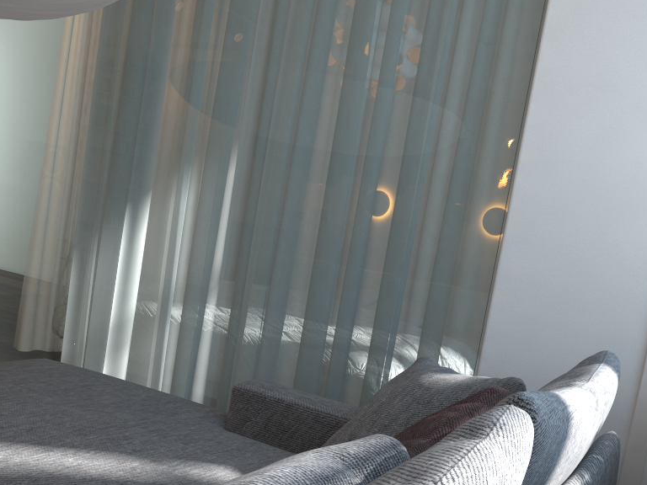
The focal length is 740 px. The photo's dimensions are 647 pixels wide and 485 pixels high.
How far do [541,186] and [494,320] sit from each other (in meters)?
0.41

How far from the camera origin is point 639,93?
200 cm

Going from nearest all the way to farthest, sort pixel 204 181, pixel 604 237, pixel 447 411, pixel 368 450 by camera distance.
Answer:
pixel 368 450 → pixel 447 411 → pixel 604 237 → pixel 204 181

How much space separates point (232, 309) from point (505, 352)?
978 millimetres

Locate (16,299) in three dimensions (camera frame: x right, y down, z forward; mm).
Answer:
(-1269, 239, 3140)

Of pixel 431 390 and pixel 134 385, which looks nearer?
pixel 431 390

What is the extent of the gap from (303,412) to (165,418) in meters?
0.40

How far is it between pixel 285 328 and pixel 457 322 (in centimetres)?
61

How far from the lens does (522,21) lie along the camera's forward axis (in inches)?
85.5

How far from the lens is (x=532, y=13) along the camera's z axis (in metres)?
2.16

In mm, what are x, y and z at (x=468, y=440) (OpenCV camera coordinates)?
(152, 207, 757)

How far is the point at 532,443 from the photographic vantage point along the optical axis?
2.68 feet

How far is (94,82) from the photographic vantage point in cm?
297

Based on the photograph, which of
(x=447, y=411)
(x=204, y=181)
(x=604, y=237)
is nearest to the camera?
(x=447, y=411)

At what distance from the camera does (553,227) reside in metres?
2.09

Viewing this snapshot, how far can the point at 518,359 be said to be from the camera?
211 centimetres

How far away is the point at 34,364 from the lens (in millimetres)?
2532

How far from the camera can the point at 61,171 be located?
3044mm

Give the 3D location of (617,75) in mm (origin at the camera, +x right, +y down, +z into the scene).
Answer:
(794, -450, 2035)

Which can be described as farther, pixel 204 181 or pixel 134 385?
pixel 204 181

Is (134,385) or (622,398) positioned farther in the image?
(134,385)

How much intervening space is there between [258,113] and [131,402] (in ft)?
3.46

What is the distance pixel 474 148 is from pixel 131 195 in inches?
52.4
